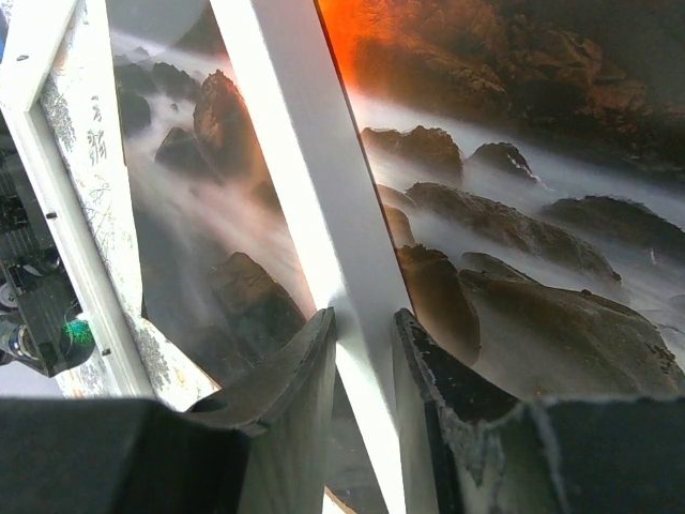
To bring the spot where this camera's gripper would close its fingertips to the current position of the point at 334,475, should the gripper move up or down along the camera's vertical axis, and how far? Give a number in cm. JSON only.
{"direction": "down", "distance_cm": 9.0}

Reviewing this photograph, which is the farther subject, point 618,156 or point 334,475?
point 334,475

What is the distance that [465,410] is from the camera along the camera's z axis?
7.0cm

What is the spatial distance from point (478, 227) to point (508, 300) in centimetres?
2.3

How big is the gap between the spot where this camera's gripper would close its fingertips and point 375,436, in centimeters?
4.4

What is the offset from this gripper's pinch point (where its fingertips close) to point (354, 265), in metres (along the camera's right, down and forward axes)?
(-0.003, -0.017, 0.000)

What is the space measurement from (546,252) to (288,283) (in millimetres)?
117

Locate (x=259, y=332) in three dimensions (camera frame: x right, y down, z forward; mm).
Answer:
(-42, 39, 238)

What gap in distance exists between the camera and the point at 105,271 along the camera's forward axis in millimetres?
405

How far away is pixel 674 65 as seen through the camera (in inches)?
3.47

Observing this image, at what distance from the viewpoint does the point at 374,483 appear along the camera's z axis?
20.8cm

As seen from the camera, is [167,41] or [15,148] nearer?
[167,41]

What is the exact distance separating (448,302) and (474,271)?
0.61 inches

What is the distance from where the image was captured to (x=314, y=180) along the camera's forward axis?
146 millimetres

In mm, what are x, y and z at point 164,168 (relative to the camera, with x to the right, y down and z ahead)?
(-97, -48, 259)

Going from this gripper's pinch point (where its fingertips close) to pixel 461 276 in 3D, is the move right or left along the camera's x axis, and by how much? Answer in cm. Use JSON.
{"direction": "right", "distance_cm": 3.0}

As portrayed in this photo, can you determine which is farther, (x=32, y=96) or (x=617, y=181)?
(x=32, y=96)

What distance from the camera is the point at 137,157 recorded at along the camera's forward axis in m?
0.280

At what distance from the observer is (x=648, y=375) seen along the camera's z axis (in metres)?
0.109

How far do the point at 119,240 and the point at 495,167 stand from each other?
314mm

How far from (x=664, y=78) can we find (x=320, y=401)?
9.9cm

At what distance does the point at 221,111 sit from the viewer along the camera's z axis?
0.206 metres

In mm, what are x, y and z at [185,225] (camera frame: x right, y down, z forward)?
(-86, -17, 261)

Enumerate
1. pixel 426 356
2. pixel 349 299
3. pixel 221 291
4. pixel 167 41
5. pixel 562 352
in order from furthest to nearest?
1. pixel 221 291
2. pixel 167 41
3. pixel 349 299
4. pixel 562 352
5. pixel 426 356

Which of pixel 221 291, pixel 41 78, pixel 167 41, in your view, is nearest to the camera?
pixel 167 41

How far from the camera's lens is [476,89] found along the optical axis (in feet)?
0.391

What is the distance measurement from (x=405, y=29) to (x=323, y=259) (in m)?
0.072
